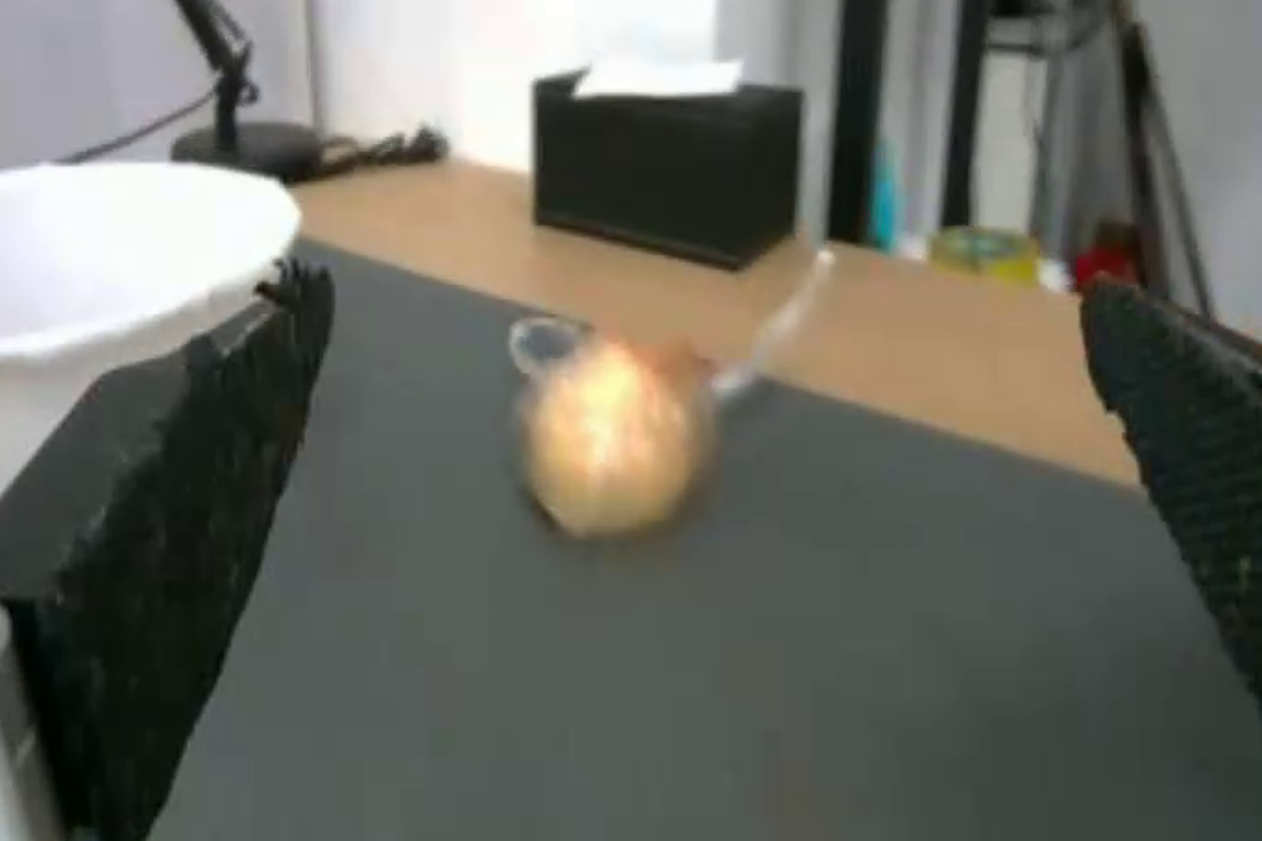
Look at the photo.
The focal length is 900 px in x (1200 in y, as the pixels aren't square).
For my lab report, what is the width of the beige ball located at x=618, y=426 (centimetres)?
About 8.5 centimetres across.
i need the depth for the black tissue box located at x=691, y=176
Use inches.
Maybe 27.5 inches.
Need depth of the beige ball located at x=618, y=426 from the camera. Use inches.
Roughly 15.5 inches from the viewpoint.
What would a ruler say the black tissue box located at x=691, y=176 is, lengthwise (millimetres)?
It comes to about 222 millimetres.
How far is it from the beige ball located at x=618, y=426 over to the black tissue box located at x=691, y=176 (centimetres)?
Estimated: 33.0 centimetres.
